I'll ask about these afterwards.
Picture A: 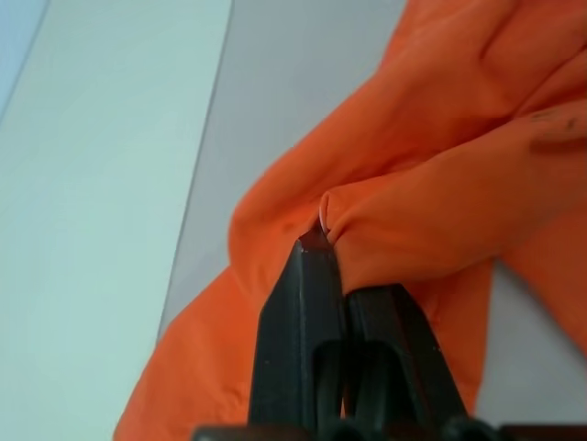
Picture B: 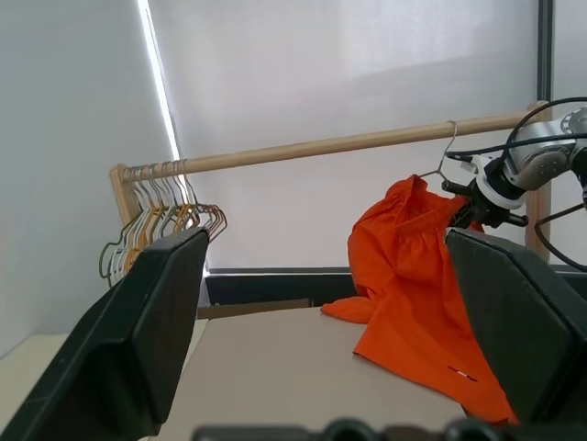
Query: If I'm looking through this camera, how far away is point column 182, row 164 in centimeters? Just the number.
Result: 72.6
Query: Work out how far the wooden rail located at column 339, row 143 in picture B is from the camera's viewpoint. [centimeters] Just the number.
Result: 69.3
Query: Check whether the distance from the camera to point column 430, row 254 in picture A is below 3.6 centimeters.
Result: Nope
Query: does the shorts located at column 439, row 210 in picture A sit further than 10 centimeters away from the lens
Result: Nope
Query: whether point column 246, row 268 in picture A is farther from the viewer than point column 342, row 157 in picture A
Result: Yep
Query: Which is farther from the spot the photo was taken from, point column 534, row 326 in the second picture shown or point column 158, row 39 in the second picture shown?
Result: point column 158, row 39 in the second picture shown
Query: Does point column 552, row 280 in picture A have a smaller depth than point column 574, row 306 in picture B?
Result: Nope
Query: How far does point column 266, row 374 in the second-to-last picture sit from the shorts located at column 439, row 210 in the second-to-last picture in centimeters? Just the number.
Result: 4.4
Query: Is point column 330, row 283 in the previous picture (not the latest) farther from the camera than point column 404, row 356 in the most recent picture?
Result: Nope
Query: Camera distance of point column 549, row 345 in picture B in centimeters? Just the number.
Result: 6.5
